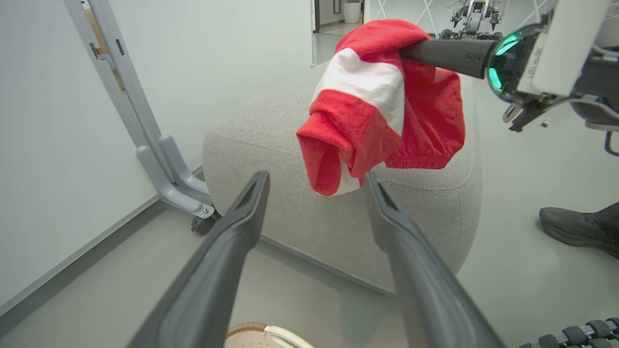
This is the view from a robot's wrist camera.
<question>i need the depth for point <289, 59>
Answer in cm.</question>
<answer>116.9 cm</answer>
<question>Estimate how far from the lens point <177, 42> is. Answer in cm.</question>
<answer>66.0 cm</answer>
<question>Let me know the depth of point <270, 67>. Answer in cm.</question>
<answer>105.5 cm</answer>
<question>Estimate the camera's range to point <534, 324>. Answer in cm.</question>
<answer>46.3 cm</answer>
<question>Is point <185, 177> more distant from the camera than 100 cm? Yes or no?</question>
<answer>no</answer>
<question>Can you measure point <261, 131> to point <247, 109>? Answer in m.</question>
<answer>0.098 m</answer>
